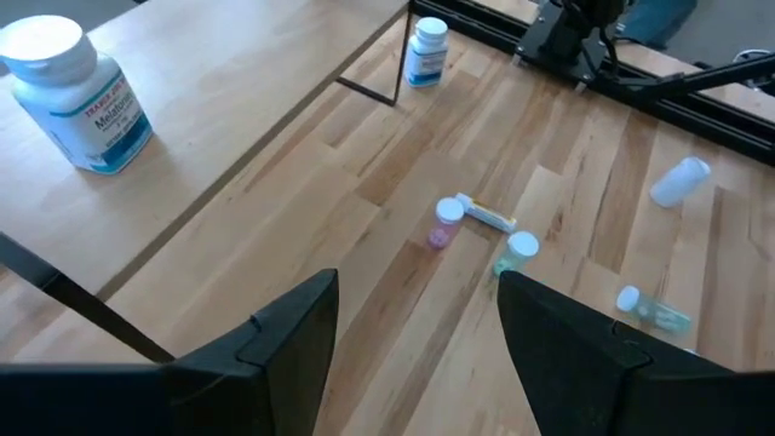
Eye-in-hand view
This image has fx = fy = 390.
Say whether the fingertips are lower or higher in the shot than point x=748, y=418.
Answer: Higher
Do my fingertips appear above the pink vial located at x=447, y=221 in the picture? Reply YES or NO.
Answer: NO
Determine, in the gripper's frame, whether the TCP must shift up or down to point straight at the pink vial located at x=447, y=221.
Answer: Down
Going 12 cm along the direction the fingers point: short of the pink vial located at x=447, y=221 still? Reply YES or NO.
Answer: YES
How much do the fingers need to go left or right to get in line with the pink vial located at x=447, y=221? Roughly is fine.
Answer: Right 4 cm
